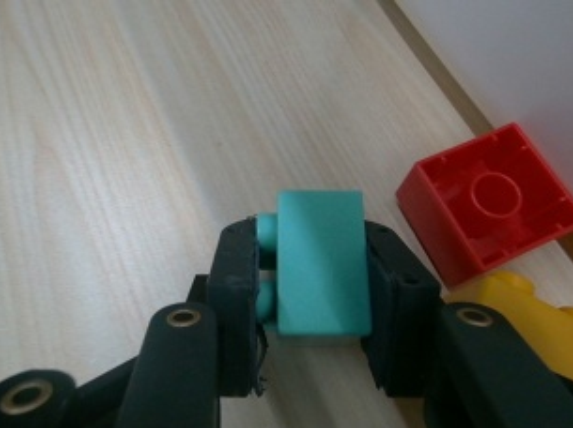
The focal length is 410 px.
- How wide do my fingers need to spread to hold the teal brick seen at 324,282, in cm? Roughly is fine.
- 2 cm
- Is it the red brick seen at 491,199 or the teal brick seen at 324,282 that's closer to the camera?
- The teal brick
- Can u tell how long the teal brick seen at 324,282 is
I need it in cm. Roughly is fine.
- 3 cm
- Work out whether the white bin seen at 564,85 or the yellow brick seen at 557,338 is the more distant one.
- The white bin
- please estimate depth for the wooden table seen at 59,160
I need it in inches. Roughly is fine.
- 5 in
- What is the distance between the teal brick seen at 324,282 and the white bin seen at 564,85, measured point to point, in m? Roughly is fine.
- 0.07 m
